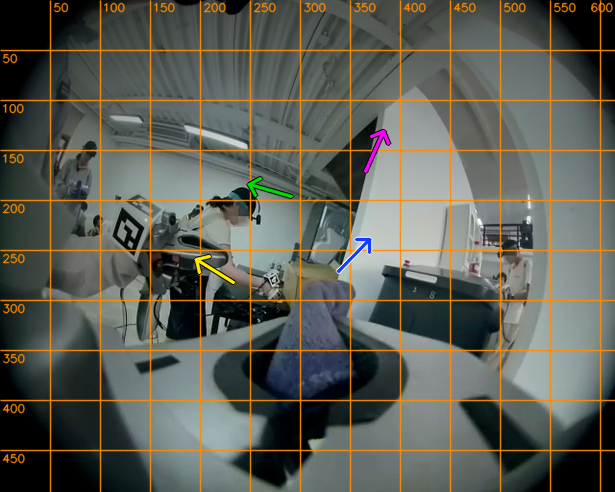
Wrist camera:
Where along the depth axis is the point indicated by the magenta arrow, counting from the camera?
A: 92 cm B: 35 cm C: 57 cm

A

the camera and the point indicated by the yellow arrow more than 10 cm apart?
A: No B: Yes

B

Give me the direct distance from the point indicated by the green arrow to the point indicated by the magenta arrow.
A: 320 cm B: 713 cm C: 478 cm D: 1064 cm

A

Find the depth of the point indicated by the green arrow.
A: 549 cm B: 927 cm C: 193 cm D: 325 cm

D

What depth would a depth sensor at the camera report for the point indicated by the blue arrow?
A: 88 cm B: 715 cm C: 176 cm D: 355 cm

A

